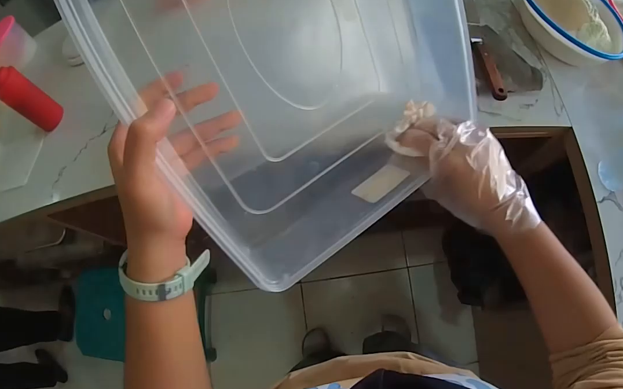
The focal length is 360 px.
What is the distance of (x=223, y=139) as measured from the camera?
291 millimetres

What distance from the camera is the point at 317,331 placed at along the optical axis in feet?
3.781

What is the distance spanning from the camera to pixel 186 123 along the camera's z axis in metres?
0.273

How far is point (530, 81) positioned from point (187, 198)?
589 millimetres

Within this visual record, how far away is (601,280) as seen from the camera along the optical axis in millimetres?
448

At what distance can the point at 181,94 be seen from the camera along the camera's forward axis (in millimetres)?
258

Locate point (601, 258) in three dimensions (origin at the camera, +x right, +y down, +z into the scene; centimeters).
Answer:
(49.2, 8.8, 45.2)

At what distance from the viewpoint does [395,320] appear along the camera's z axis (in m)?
1.168

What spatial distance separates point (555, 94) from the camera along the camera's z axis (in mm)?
538

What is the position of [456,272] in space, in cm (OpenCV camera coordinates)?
(40.2, 20.9, 91.8)

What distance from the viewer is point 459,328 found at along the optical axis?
3.612 ft

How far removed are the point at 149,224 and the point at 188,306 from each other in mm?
90

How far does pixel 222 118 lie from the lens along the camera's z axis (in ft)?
0.929

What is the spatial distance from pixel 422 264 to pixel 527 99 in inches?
32.00

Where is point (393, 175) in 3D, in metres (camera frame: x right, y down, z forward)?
(0.082, -0.020, 0.352)
